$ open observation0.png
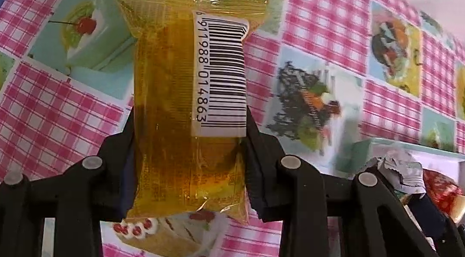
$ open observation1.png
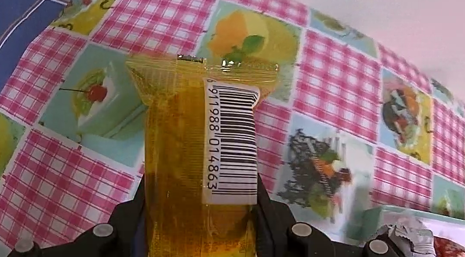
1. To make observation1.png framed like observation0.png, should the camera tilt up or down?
Down
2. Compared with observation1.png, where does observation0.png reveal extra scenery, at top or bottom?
Bottom
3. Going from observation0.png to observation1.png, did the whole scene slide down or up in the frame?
Down
